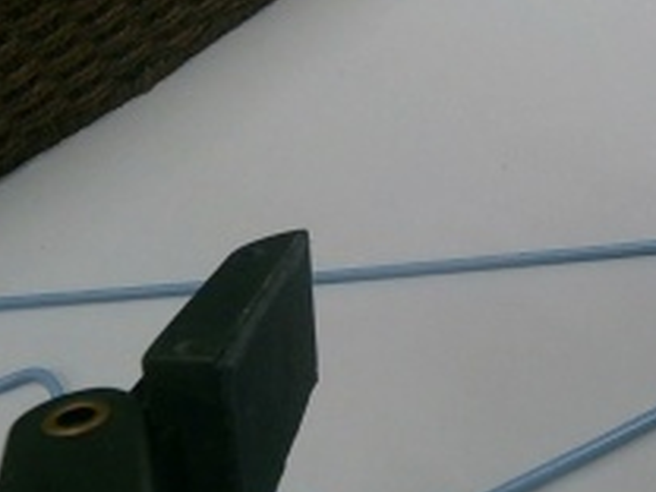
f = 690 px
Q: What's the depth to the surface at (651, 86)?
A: About 0.28 m
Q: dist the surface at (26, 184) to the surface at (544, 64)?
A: About 0.25 m
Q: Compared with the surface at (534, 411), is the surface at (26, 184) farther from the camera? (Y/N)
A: Y
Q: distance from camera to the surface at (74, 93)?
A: About 0.36 m
